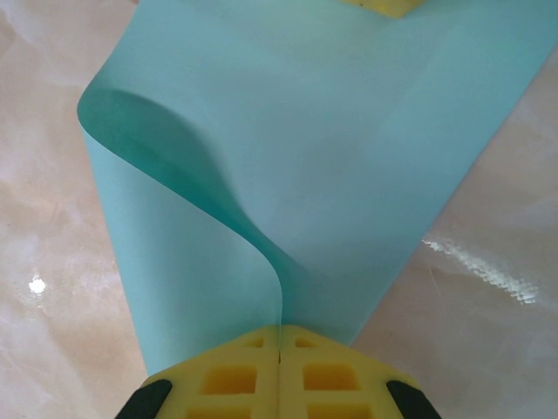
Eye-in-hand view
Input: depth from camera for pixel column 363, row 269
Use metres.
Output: From the lens, pixel column 363, row 269 is about 0.089 metres away.
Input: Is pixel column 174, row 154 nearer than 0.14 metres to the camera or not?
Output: Yep
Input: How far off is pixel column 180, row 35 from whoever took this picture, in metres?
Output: Pixel column 180, row 35 sits 0.091 metres from the camera.
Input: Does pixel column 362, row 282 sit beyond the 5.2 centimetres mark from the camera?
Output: Yep
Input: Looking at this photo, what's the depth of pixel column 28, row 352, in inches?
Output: The camera is separated from pixel column 28, row 352 by 4.4 inches.
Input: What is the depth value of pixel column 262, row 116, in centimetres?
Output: The camera sees pixel column 262, row 116 at a depth of 8.9 centimetres.
